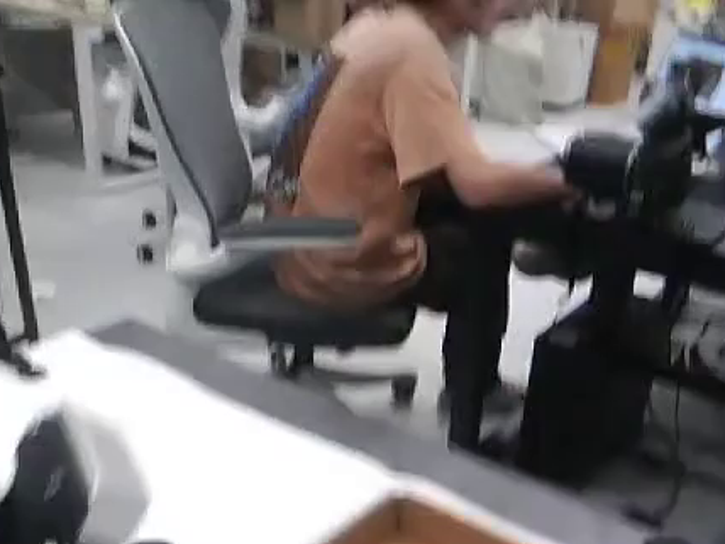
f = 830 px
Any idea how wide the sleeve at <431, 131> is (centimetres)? 12.9
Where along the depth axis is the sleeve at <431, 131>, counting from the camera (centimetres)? 141.3
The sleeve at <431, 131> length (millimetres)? 199
